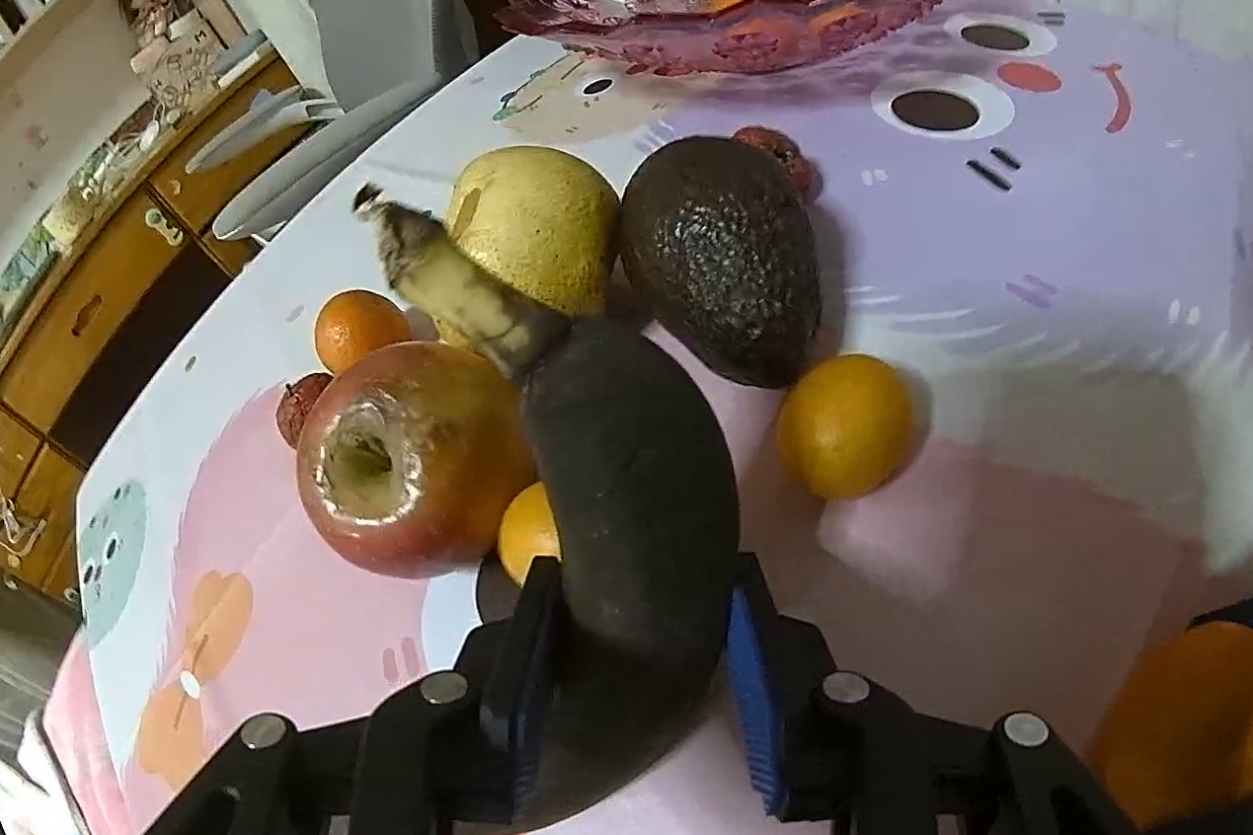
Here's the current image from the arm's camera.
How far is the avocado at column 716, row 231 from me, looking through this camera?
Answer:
about 14.7 centimeters
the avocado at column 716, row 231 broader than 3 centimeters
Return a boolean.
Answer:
true
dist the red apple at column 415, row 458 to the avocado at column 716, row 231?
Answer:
about 9.2 centimeters
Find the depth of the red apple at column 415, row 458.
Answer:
about 13.6 centimeters
